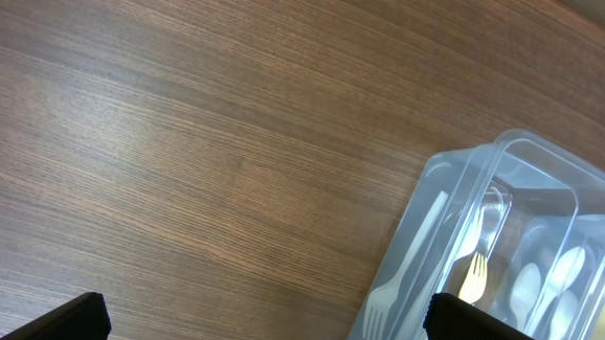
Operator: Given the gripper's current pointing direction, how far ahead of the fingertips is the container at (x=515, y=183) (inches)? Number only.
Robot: 9.6
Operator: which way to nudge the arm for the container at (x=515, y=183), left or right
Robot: right
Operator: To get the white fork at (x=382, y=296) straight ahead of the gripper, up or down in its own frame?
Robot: down
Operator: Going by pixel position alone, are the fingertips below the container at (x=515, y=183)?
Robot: yes
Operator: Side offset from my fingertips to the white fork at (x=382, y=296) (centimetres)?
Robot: right 11.4
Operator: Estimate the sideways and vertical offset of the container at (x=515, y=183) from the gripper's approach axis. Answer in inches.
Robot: right 9.9, down 2.9
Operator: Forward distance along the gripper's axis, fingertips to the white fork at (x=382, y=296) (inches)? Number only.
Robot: 7.6
